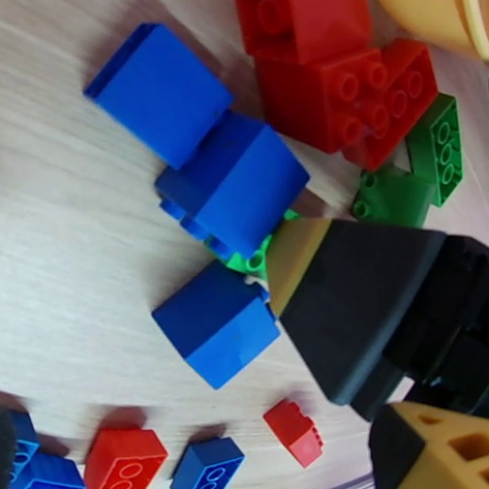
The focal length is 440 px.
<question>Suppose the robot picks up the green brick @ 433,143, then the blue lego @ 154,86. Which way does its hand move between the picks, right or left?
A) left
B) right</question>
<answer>A</answer>
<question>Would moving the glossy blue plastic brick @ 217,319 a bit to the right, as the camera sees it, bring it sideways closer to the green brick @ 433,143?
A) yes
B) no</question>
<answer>A</answer>
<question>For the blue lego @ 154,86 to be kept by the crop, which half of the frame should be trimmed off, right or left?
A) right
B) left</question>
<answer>A</answer>
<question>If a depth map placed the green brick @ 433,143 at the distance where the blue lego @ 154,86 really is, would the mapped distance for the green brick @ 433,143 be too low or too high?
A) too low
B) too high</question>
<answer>A</answer>
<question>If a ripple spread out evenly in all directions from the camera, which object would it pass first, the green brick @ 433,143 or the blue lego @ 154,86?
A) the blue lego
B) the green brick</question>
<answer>A</answer>
